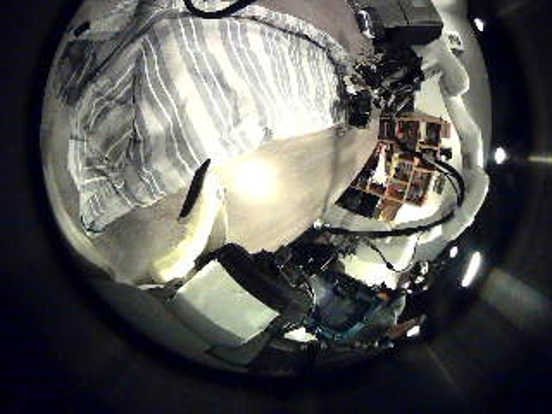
camera to the spot at pixel 319,49 distance pls
Answer: 25.9 centimeters
Is the spot at pixel 247,50 nearer to the camera than the spot at pixel 299,66, or the other way round?
Answer: The spot at pixel 247,50
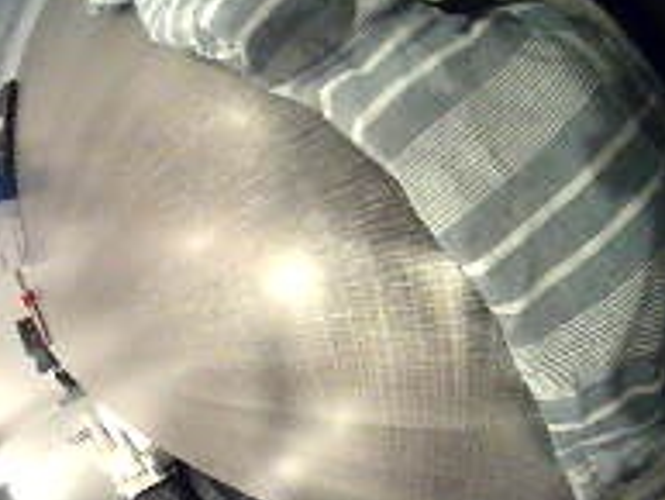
camera to the spot at pixel 301,374 distance pls
Answer: 9.8 centimeters
Is the spot at pixel 380,418 nearer to the camera than the spot at pixel 105,329, or the other way round?
Answer: The spot at pixel 380,418
